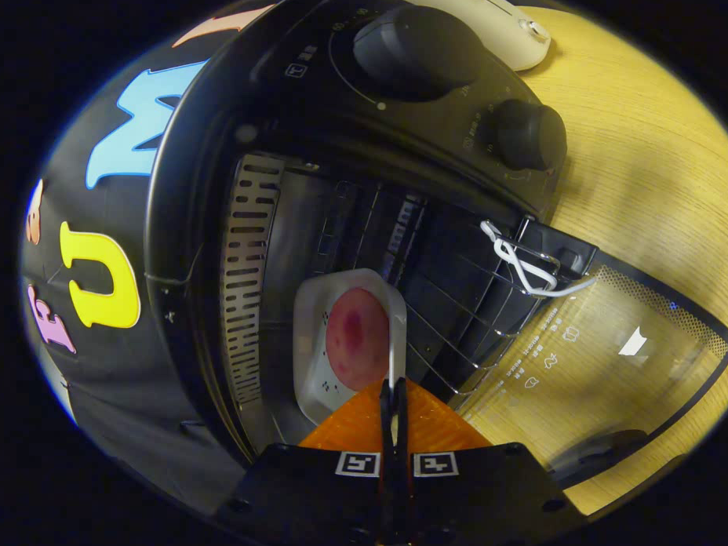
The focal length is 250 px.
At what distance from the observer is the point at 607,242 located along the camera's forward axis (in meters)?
0.098

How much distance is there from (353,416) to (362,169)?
11.4cm

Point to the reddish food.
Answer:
[358, 349]

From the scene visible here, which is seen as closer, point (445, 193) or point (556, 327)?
point (445, 193)

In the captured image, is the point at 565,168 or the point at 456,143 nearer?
the point at 456,143

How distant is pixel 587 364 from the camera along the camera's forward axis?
0.327ft

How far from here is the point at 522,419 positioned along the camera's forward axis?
0.425ft

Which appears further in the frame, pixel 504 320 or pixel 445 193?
pixel 504 320

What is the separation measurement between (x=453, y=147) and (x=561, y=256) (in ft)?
0.287

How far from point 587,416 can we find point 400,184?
0.191 m

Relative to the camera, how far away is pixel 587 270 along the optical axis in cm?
8.7

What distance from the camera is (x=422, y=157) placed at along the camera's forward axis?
7.1 cm

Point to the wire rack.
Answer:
[456,320]

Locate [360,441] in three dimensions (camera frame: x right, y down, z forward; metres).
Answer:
(-0.004, 0.074, 0.076)

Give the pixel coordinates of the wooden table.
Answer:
(659, 165)

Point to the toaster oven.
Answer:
(393, 187)

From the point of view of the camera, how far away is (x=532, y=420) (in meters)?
0.122

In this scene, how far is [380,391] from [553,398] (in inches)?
4.78

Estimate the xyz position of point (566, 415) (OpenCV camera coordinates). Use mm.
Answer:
(131, 111, 99)

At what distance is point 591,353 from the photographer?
0.324 feet

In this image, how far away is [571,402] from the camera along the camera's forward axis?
0.329ft
